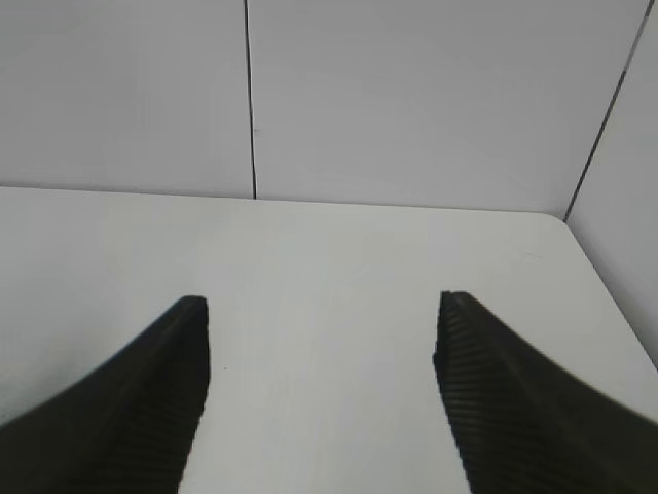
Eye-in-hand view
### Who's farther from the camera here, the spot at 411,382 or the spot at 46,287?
The spot at 46,287 lies farther out.

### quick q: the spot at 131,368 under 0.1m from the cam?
yes

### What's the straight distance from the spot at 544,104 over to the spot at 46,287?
Estimated: 0.52m.

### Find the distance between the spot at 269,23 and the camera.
Approximately 0.49m.

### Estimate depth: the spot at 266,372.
About 0.40m.

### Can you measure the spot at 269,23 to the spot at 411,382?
Straight line: 0.36m.

